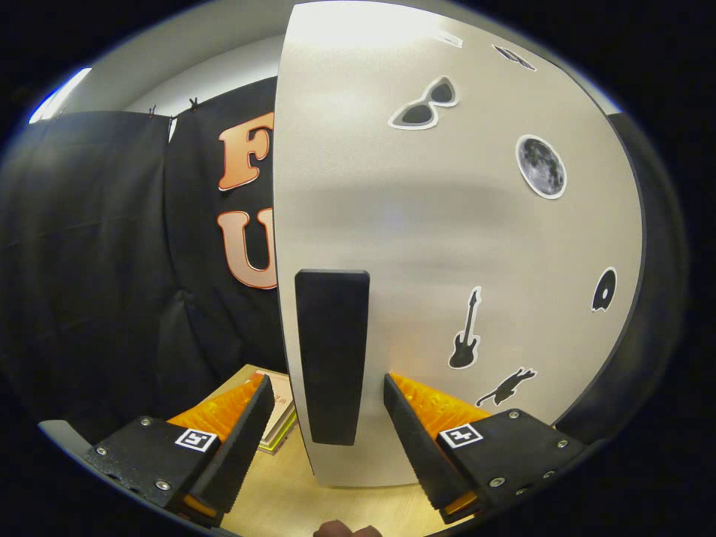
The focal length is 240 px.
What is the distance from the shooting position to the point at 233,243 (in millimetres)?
713

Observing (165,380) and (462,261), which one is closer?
(462,261)

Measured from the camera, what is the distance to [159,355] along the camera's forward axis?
2.064 feet

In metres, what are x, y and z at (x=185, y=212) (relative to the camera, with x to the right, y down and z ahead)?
(-0.626, -0.251, 0.716)

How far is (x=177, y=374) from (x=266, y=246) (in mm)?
696

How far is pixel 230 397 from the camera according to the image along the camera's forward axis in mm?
99

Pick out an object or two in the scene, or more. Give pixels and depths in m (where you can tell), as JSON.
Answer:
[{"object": "book", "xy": [280, 418], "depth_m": 0.434}, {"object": "dark upright handle", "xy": [330, 354]}, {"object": "shoe cabinet door", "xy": [438, 245], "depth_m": 0.124}]

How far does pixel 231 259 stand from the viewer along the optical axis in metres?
0.725

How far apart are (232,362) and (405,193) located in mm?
998

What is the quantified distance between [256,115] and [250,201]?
0.379 meters

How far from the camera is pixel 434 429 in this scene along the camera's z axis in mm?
80

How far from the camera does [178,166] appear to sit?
0.691 meters

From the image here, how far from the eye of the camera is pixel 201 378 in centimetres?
74.5

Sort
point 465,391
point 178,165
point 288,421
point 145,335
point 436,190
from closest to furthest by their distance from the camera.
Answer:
point 436,190 < point 465,391 < point 288,421 < point 145,335 < point 178,165

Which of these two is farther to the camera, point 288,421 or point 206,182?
point 206,182

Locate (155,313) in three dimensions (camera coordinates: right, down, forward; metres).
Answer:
(-0.728, 0.183, 0.648)

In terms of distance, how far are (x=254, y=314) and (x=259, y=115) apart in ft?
2.636

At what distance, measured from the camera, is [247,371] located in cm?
74.0
